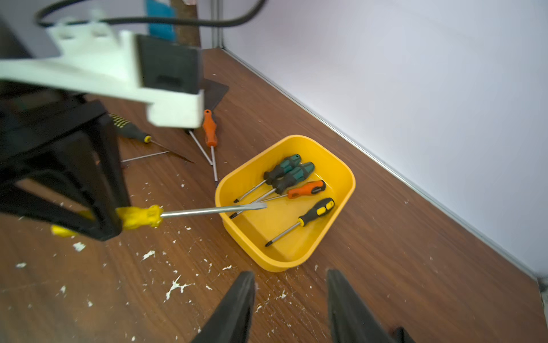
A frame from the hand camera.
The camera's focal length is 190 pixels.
Q: What advance is still needed to bring the fingertips level with the yellow storage box at pixel [284, 264]?
A: About 109 millimeters along the axis.
Q: How big is the sideways gap from the hand to the yellow storage box at pixel [284, 264], and which way?
A: I'd say 4 millimeters left.
